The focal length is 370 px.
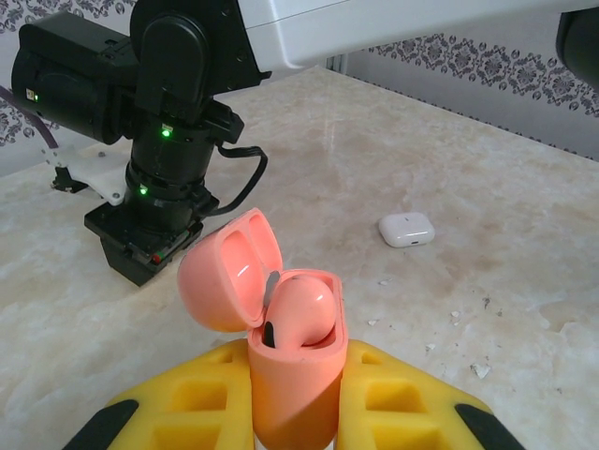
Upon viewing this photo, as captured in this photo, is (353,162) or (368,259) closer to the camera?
(368,259)

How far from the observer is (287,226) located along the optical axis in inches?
17.45

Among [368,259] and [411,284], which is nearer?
[411,284]

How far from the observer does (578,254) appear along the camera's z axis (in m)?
0.412

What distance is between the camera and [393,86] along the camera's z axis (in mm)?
836

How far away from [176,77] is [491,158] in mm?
523

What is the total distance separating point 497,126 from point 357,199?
422 millimetres

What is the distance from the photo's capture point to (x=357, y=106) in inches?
27.64

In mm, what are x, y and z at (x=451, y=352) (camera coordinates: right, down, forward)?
(139, 110, 321)

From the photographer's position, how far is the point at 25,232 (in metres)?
0.430

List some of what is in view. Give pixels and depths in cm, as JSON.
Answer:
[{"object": "coral charging case", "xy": [291, 398], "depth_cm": 7.0}, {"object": "lid", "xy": [229, 280], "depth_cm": 6.9}, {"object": "white case", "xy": [407, 229], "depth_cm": 41.3}]

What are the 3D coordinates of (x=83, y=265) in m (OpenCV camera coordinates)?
(-0.225, 0.040, 0.392)

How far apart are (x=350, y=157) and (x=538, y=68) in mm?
376

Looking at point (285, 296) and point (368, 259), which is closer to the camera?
point (285, 296)

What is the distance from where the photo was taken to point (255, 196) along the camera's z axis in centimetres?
48.6

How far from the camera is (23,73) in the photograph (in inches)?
8.82

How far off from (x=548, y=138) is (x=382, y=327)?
55.8cm

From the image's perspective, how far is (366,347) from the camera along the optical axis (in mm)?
82
